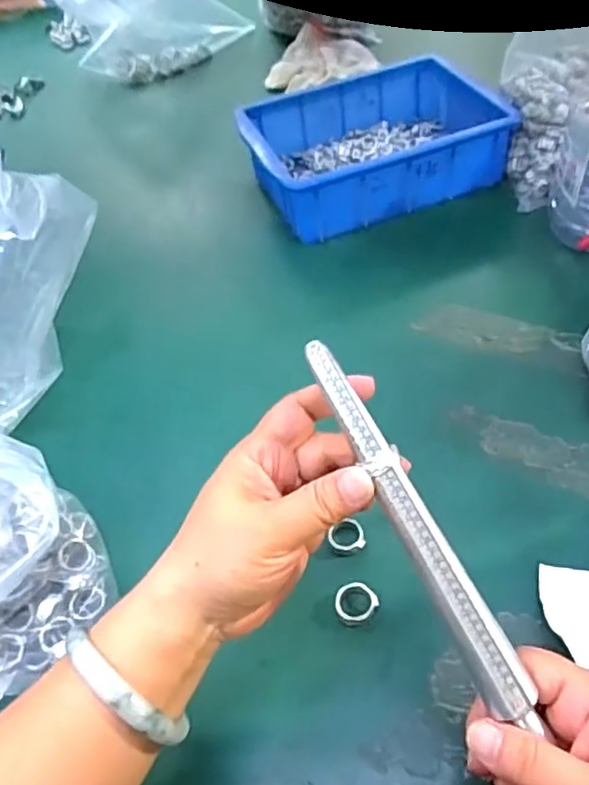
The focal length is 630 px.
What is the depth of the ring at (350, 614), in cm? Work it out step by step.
Edges: (333, 603), (379, 603)
Real size ≈ 2.7 cm
Apparent size = 379 − 333 = 46 px
Depth = focal length × real size / apparent size = 630 × 2.7 / 46 = 37.0 cm
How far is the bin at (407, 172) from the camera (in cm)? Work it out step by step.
Edges: (260, 190), (515, 108)
Real size ≈ 27.5 cm
Apparent size = √((515 − 260)² + (190 − 108)²) = 268 px
Depth = focal length × real size / apparent size = 630 × 27.5 / 268 = 64.6 cm
